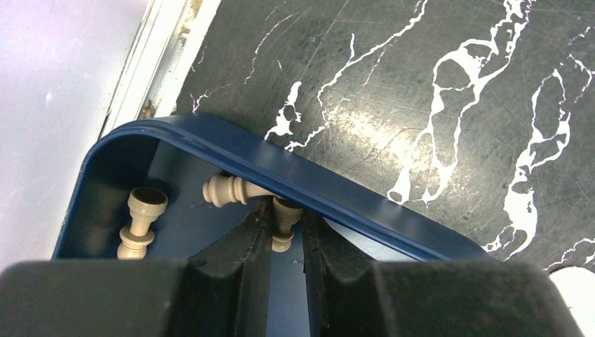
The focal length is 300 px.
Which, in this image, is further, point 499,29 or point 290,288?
point 290,288

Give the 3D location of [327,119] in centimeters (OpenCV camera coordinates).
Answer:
(1.7, -2.4, 14.3)

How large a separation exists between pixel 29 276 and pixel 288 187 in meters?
0.069

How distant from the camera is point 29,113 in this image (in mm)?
129

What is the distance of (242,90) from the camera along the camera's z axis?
0.142 m

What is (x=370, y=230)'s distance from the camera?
3.79 inches

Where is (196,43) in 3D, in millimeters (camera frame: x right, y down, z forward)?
(-43, -58, 138)

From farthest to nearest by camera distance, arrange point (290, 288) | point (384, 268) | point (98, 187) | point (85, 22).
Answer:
point (290, 288), point (85, 22), point (98, 187), point (384, 268)

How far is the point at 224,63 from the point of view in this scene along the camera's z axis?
0.139 m

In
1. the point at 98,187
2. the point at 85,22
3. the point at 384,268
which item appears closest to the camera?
the point at 384,268

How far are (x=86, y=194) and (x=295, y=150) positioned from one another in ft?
0.282

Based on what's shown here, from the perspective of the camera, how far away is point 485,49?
0.135m

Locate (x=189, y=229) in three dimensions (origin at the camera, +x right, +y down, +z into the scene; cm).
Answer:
(-5.3, 3.0, 15.7)

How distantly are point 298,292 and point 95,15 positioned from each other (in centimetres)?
16.5

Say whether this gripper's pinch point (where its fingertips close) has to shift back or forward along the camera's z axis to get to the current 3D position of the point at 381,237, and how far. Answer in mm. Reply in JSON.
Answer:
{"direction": "back", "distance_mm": 54}

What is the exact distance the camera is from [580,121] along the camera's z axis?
5.52 inches

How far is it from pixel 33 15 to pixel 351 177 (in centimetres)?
14.2

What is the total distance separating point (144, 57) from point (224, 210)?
82 millimetres

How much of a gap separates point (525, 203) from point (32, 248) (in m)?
0.273

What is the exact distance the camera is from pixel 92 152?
0.088 meters

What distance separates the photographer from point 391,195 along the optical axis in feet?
0.494

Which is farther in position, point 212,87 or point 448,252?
point 212,87

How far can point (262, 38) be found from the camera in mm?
136

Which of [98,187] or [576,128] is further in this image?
[576,128]

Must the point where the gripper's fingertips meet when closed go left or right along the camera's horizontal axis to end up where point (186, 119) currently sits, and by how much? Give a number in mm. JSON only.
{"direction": "left", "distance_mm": 37}

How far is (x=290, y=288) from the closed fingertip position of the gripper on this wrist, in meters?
0.048

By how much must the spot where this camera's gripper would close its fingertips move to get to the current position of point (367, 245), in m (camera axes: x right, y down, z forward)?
(0.041, 0.020, 0.006)
